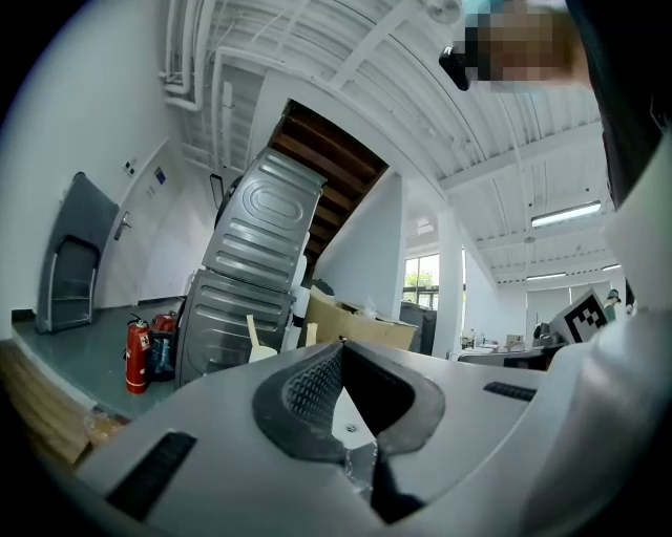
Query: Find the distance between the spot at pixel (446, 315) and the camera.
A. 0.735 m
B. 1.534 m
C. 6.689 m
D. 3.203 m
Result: B
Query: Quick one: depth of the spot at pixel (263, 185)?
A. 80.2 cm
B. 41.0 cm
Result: A
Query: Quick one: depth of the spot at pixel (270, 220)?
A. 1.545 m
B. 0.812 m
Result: B
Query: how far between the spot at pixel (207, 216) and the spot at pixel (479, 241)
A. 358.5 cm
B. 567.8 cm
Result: B
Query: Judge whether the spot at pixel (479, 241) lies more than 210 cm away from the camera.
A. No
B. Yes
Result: B
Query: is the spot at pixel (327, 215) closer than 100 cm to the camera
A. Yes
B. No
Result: B
